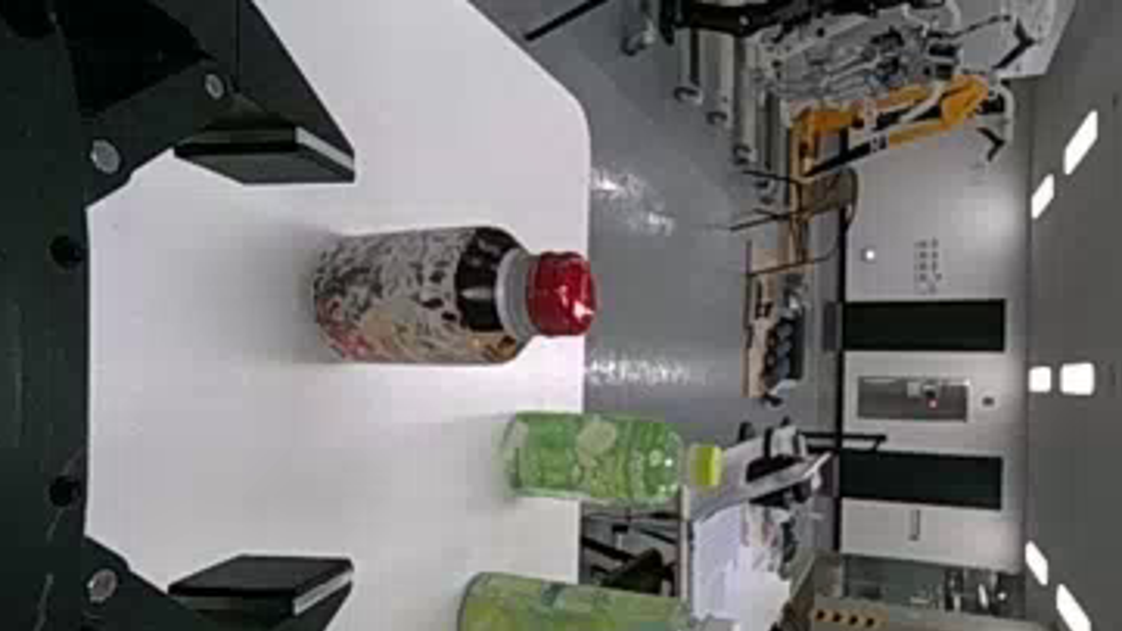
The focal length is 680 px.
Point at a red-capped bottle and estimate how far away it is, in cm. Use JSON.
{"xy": [430, 296], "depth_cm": 28.7}
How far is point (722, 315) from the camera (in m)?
4.135
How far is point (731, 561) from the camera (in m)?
1.515
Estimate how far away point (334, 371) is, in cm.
33.5
